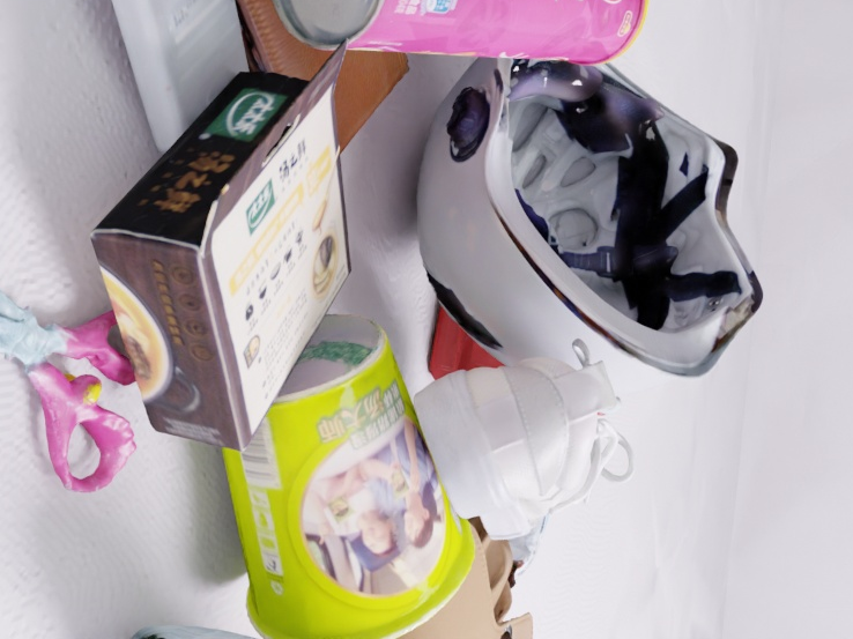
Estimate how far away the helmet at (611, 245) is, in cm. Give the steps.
Edges: (420, 254), (745, 254)
Actual size across the view ≈ 20.3 cm
Size in pixels = 745 - 420 = 325 px
Focal length ≈ 1060 px
Depth = focal length · actual size / size in pixels = 1060 · 20.3 / 325 = 66.2 cm
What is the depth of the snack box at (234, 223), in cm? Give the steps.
Edges: (231, 80), (242, 450)
Actual size across the view ≈ 14.5 cm
Size in pixels = √((242 - 231)² + (450 - 80)²) = 370 px
Depth = focal length · actual size / size in pixels = 1060 · 14.5 / 370 = 41.5 cm
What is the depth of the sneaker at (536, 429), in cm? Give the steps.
Edges: (433, 461), (616, 400)
Actual size across the view ≈ 10.1 cm
Size in pixels = √((616 - 433)² + (461 - 400)²) = 193 px
Depth = focal length · actual size / size in pixels = 1060 · 10.1 / 193 = 55.5 cm
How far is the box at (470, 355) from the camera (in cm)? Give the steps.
Edges: (433, 321), (587, 365)
Actual size across the view ≈ 11.8 cm
Size in pixels = √((587 - 433)² + (365 - 321)²) = 160 px
Depth = focal length · actual size / size in pixels = 1060 · 11.8 / 160 = 78.2 cm
